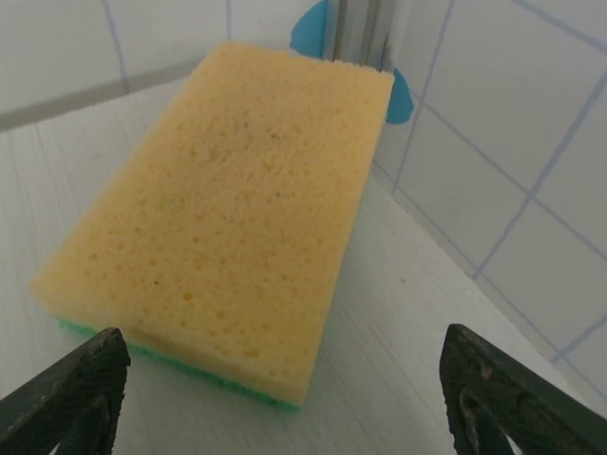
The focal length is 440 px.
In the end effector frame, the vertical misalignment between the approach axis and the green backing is 0.013m down.
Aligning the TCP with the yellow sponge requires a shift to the left.
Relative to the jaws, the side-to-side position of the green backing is 0.024m to the left.
